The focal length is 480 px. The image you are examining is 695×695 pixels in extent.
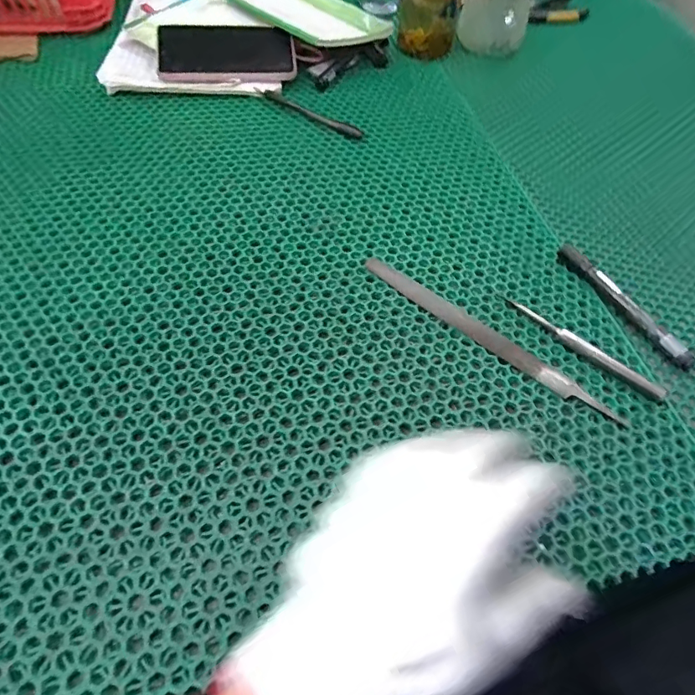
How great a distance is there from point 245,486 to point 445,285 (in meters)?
0.242

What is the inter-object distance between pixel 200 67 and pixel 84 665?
608 mm

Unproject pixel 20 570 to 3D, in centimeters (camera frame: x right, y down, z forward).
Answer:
(-19.2, 13.1, 28.4)

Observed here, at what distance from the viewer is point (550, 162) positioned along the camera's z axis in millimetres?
569

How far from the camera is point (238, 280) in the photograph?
422mm

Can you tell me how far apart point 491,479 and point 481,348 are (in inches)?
7.23

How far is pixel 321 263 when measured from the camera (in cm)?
43.9

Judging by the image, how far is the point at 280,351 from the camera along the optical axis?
0.381 metres

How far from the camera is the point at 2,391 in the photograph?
0.348m

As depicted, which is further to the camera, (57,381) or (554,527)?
(57,381)

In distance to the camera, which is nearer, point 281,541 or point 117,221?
point 281,541

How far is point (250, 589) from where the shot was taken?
28.5cm

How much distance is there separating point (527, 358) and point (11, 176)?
1.703 ft

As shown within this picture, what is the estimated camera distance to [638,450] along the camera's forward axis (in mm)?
350

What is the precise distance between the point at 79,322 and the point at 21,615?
208 mm

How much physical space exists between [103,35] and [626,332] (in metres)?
0.748

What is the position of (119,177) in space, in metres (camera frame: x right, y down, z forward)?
(-0.231, -0.172, 0.489)

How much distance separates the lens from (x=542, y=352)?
39.6cm

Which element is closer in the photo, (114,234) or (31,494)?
(31,494)

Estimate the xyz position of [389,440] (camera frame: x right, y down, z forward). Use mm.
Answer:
(30, 66, 344)

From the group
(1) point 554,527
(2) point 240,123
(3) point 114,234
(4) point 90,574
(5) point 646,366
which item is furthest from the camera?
(2) point 240,123

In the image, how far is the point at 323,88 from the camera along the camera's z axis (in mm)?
605

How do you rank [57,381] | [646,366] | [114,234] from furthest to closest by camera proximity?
[114,234] > [646,366] > [57,381]
